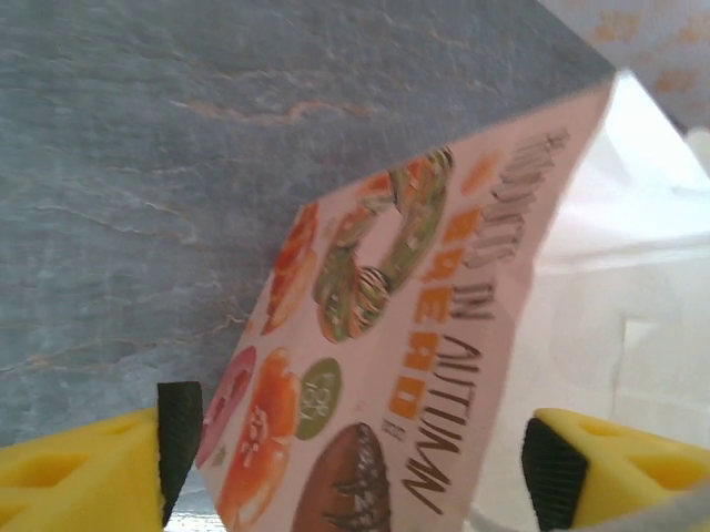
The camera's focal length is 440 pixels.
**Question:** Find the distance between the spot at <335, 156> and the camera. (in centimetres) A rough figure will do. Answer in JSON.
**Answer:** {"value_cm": 39}

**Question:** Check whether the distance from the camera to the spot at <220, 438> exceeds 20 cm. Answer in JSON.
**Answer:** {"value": true}

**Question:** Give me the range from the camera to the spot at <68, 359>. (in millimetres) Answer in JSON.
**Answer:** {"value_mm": 284}

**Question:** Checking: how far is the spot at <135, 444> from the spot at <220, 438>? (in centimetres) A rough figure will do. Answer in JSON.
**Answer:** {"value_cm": 22}

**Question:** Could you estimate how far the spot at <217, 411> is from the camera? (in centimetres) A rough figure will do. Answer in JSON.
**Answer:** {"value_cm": 30}

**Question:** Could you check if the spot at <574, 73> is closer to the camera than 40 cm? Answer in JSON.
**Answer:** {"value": false}

